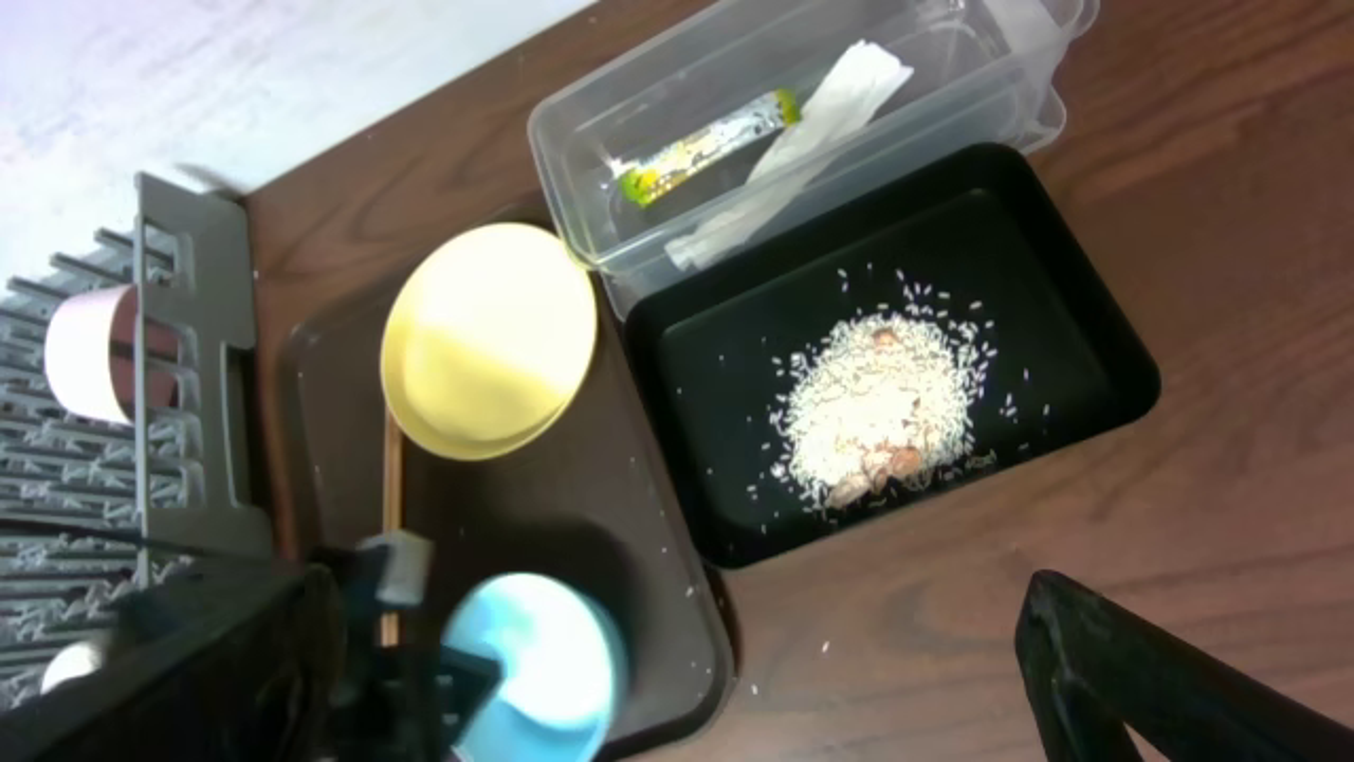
Need to know how long the black tray at <961, 225> is before moving on. -> Maybe 280 millimetres.
Tell me how wide the black tray at <961, 225> is. -> My estimate is 190 millimetres.
